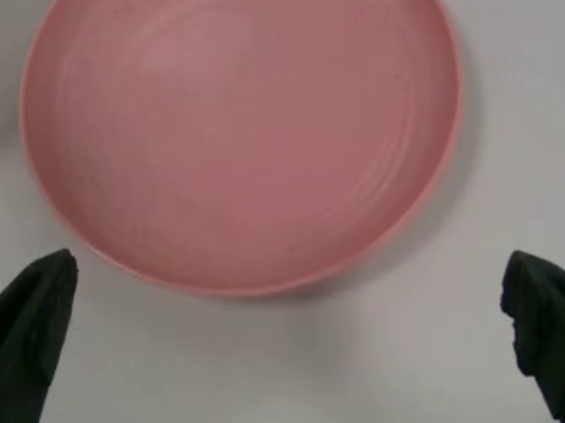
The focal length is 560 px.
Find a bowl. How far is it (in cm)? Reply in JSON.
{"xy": [241, 103], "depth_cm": 23.9}
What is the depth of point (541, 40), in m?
0.23
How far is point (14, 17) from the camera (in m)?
0.26
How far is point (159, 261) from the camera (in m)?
0.22
